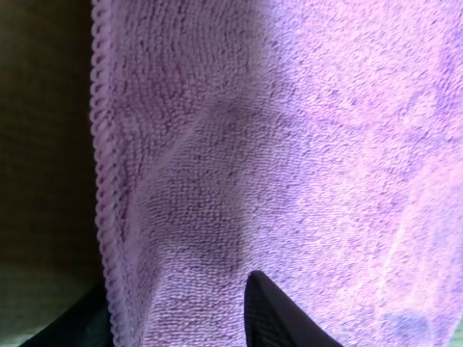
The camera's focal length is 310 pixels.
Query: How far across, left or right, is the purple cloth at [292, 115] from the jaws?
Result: Roughly 3.8 cm right.
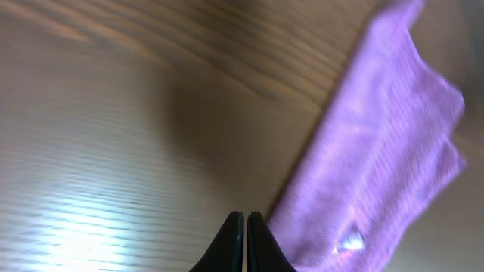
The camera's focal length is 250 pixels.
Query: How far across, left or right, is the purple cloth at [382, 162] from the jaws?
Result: Roughly 16.1 cm right.
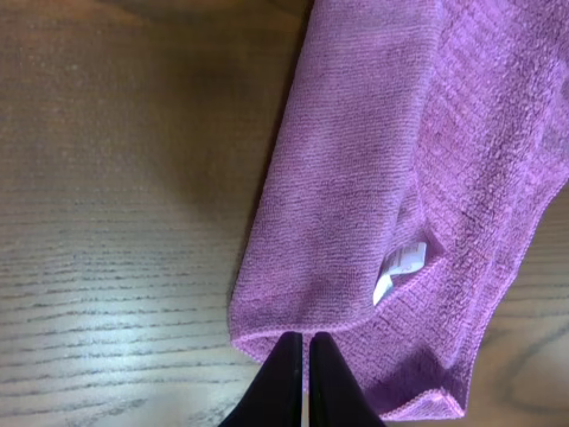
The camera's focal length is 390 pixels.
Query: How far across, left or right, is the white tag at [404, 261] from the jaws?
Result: Roughly 5.5 cm right.
